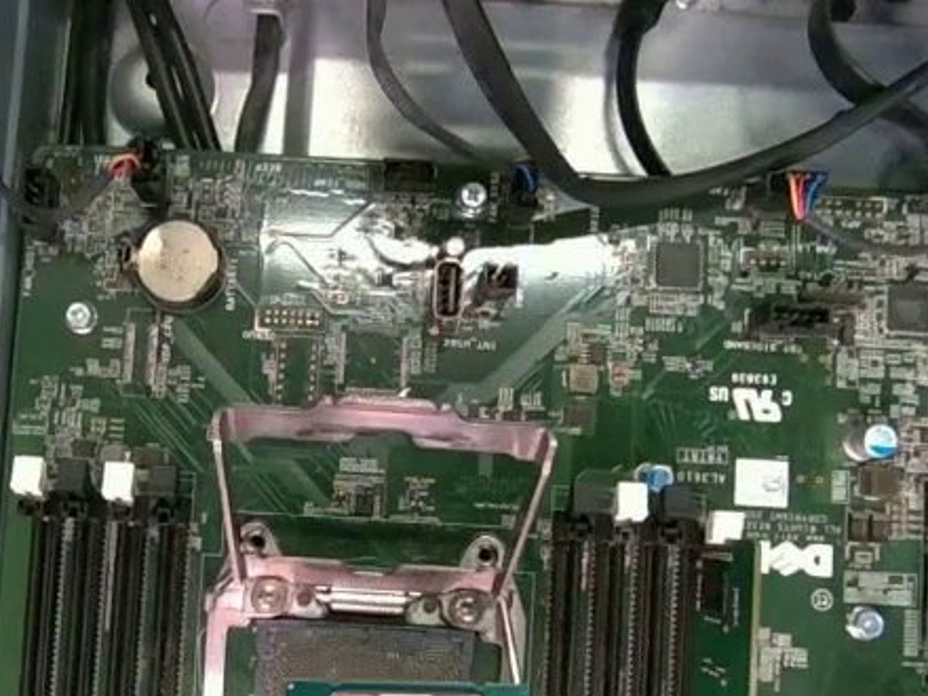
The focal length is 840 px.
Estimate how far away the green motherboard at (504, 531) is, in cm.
20.5
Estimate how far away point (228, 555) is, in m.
0.20
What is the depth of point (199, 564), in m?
0.20
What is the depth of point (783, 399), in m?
0.20
